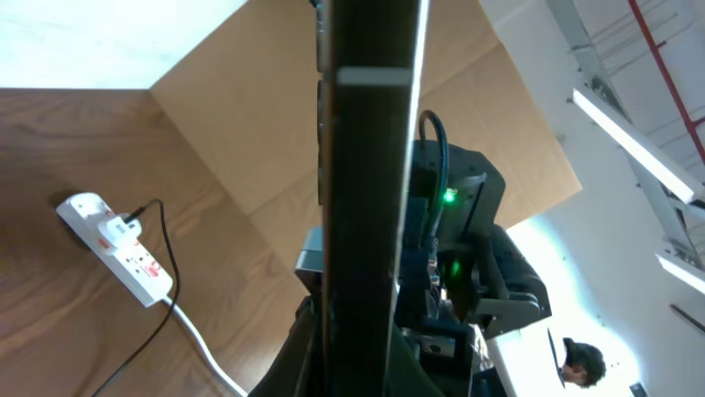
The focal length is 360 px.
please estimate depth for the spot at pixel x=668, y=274 about 3481 mm
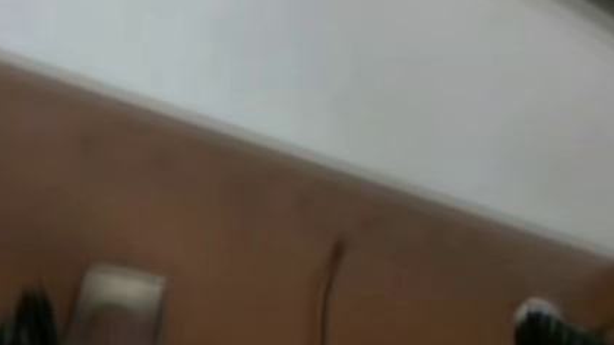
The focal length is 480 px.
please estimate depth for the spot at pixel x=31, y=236 about 428 mm
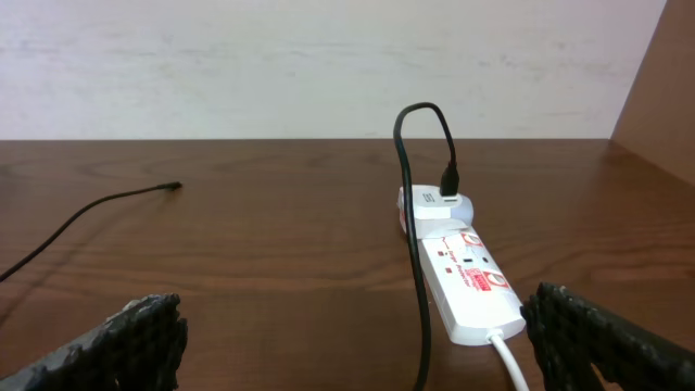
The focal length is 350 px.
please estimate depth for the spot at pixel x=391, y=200 about 458 mm
